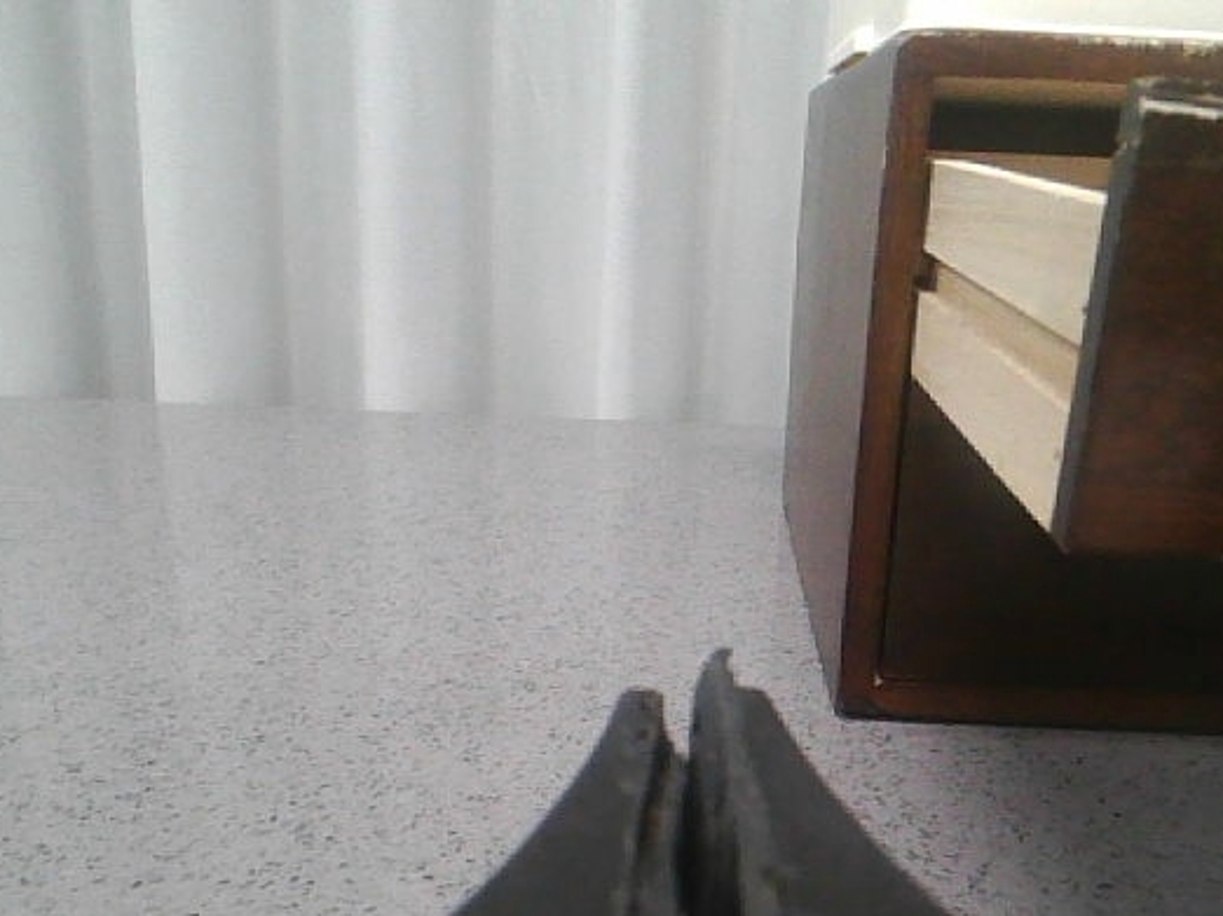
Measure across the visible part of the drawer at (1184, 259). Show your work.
True size: about 7.8 cm
Endpoints: (1175, 555), (1190, 80)
Size in pixels = sqrt((1190 - 1175)^2 + (555 - 80)^2) = 475 px
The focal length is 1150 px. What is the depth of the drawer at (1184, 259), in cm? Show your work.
Distance from the camera = focal length * true size / size in pixels = 1150 * 7.8 / 475 = 18.9 cm
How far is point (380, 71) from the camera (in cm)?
71.5
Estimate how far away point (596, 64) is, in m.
0.72
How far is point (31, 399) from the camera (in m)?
0.79
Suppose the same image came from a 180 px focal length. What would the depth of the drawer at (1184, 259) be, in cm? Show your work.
Distance from the camera = focal length * true size / size in pixels = 180 * 7.8 / 475 = 3.0 cm
